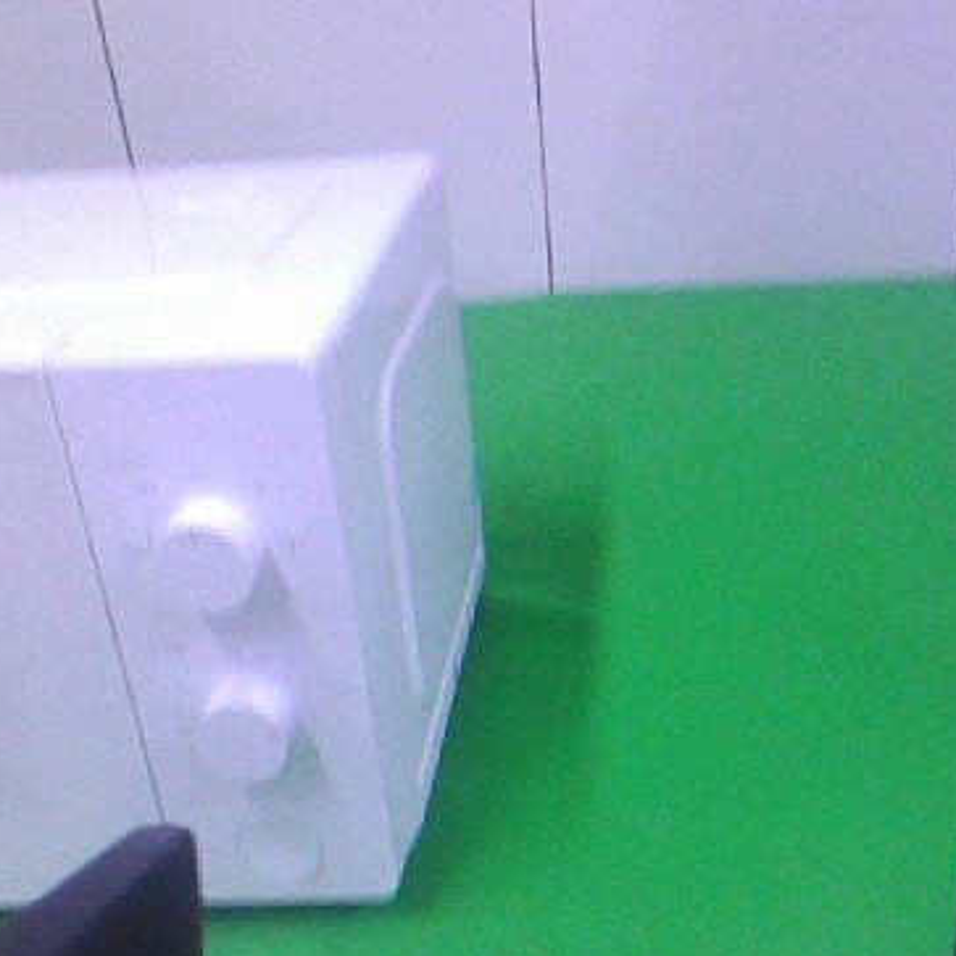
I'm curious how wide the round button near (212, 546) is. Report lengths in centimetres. Probably around 3.5 centimetres.
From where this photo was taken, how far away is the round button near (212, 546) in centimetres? 45.8 centimetres.
